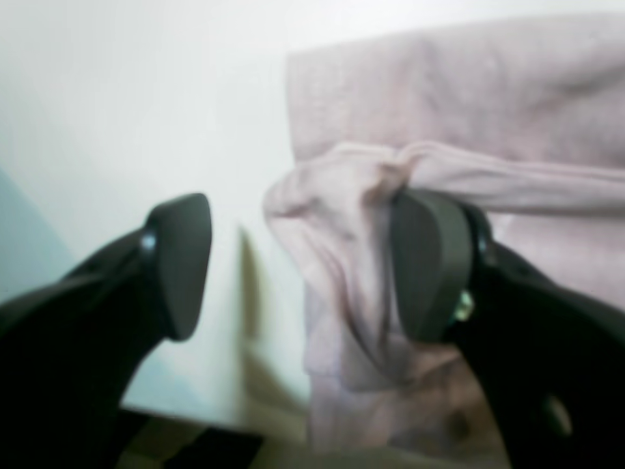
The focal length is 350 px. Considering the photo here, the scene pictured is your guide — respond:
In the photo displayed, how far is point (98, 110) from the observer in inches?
5.20

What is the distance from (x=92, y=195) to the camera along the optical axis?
0.145m

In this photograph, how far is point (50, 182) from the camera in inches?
5.90

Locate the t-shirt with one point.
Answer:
(500,111)

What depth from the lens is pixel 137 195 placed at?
138 mm

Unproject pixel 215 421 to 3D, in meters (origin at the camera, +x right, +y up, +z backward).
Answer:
(-0.045, -0.087, -0.163)

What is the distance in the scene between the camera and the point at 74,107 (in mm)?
135

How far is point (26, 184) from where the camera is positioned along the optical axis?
15.5 centimetres

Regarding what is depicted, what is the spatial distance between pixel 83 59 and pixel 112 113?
0.021 meters

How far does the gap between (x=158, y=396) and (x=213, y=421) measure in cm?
3.1

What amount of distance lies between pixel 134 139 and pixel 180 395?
0.117 metres

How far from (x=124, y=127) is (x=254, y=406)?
0.412 ft

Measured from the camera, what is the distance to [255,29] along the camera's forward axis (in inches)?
4.26

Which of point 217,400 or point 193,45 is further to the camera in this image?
point 217,400

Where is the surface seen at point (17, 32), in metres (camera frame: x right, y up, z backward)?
(-0.114, 0.078, -0.134)

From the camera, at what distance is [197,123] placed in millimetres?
123
